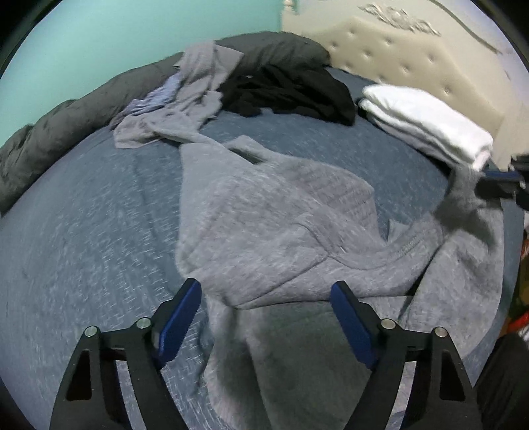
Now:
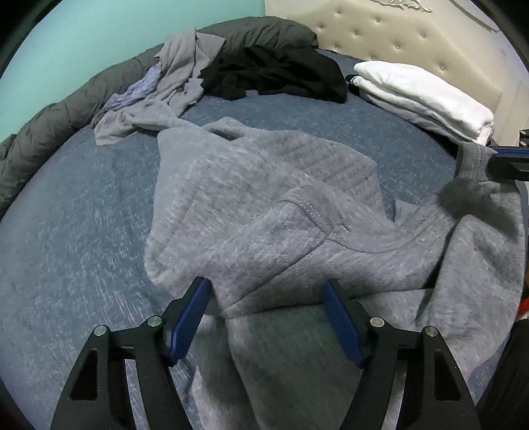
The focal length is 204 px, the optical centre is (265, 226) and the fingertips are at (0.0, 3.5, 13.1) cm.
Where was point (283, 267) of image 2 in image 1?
[294, 275]
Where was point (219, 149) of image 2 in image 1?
[245, 172]
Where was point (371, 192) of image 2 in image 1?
[367, 213]
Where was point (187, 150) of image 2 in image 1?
[211, 166]
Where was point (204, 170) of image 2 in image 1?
[231, 188]
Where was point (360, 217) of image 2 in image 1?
[355, 235]
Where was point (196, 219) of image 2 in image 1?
[223, 228]
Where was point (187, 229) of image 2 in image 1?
[215, 236]
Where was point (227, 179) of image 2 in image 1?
[251, 198]
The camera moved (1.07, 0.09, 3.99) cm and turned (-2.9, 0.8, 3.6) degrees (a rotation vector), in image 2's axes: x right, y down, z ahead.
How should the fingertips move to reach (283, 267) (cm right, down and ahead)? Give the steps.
Match in image 1: (294, 275)
Lens distortion: small
Without the rotation = (294, 275) rotated by (2.9, -0.8, -3.6) degrees = (293, 262)
Disparity in x = 293 - 283 = 10 px
Pixels from centre = 293 - 265 = 28 px
Depth = (focal length × move right - pixels from centre × move ahead) / disparity = (204 × 1.07 - 28 × 3.99) / 10 = (218.28 - 111.72) / 10 = 106.56 / 10 = 10.7 cm
Right of the camera = (x - centre x) × depth / focal length = (283 - 265) × 10.7 / 204 = 0.9 cm
Down from the camera = (y - centre y) × depth / focal length = (267 - 226) × 10.7 / 204 = 2.2 cm
From the fingertips = (right, down, depth) - fingertips = (0.9, 2.2, 10.7) - (0.0, 3.5, 13.1) = (0.9, -1.3, -2.4) cm
Would the fingertips close on that exact spot? no
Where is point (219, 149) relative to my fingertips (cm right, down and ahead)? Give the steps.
Match in image 1: (245, 172)
Lens distortion: too large to triangulate
Estimated depth ≈ 16.0 cm
Right of the camera ≈ -3.9 cm
Down from the camera ≈ -6.5 cm
From the fingertips = (right, down, depth) - fingertips = (-3.9, -6.5, 16.0) - (0.0, 3.5, 13.1) = (-3.9, -10.0, 2.9) cm
Would the fingertips close on that exact spot? no
